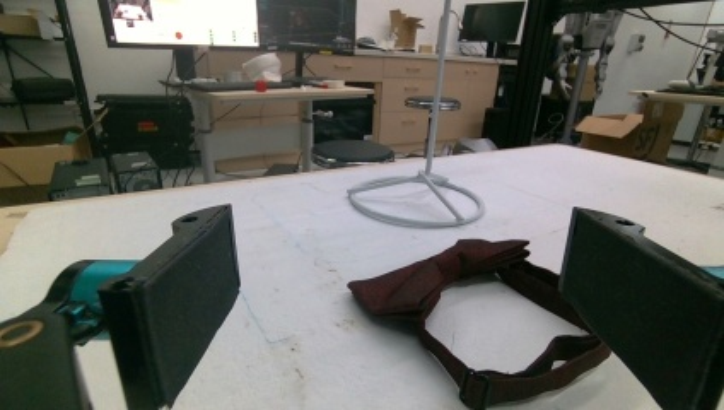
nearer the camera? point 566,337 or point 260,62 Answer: point 566,337
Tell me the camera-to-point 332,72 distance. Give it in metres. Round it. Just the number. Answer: 2.6
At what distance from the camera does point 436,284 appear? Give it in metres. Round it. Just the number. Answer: 0.2
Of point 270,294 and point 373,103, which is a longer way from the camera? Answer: point 373,103
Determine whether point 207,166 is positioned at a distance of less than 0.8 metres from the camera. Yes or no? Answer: No
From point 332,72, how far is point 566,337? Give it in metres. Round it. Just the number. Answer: 2.6
